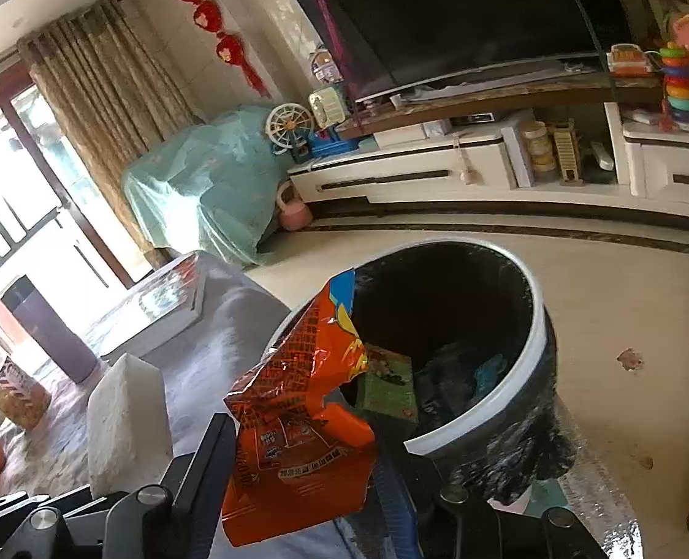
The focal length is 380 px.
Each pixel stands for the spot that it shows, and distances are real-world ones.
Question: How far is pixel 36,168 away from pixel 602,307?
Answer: 2814 millimetres

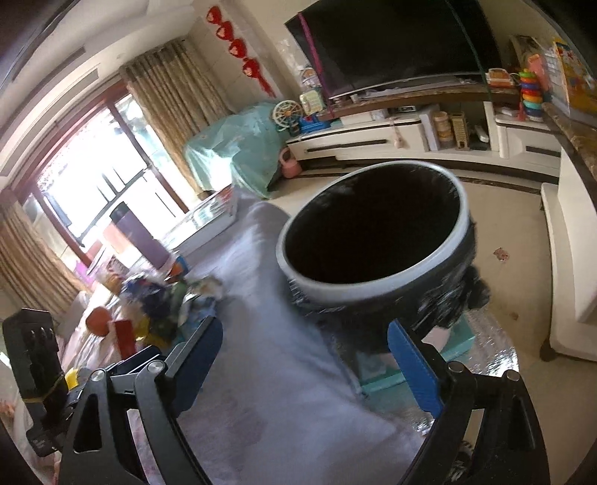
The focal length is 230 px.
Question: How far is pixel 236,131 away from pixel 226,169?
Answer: 360 millimetres

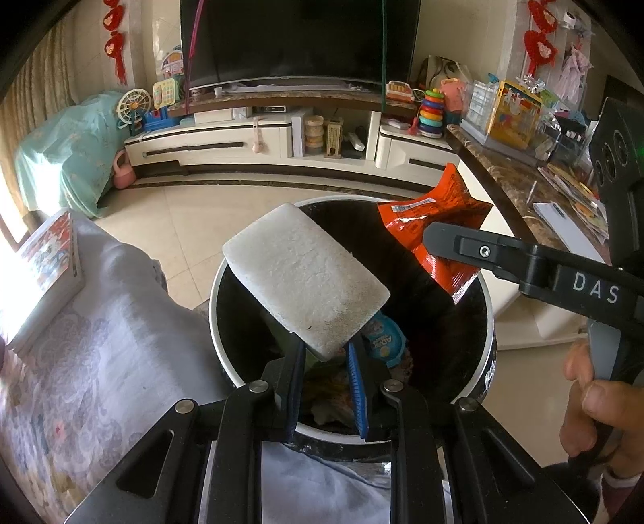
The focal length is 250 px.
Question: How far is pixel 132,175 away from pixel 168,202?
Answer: 486 millimetres

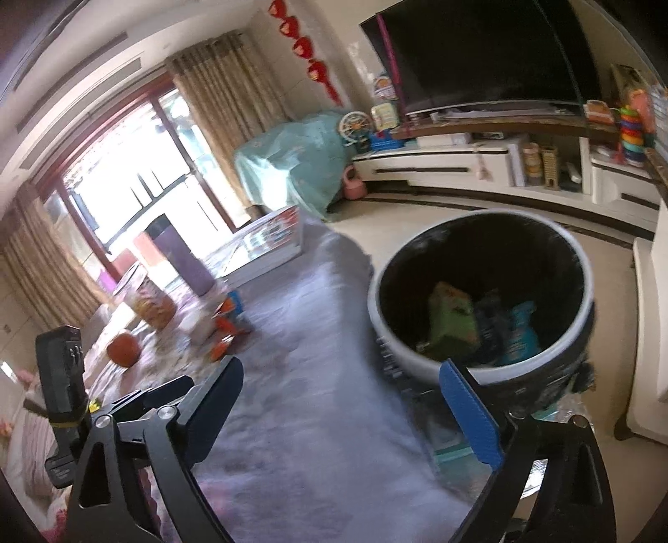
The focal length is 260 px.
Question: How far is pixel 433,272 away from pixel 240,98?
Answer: 2490 millimetres

